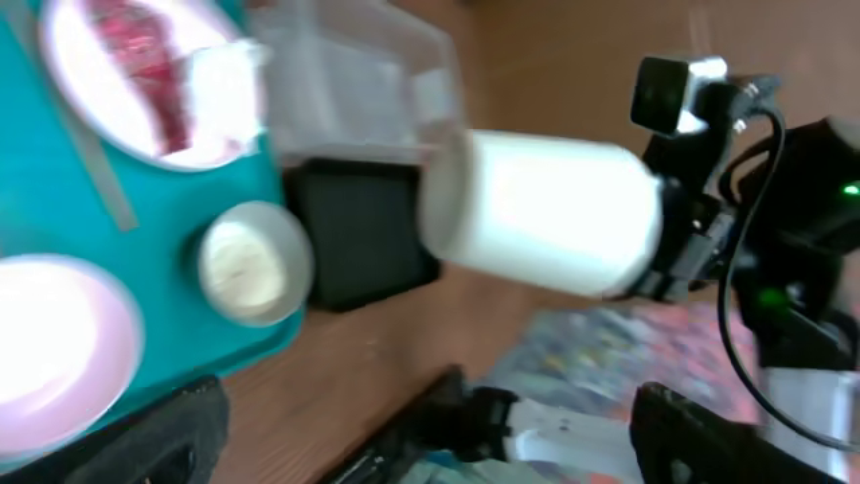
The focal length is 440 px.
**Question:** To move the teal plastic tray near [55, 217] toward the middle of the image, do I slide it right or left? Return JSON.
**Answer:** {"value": "right"}

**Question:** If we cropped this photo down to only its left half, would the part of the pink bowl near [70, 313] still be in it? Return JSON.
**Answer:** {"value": "yes"}

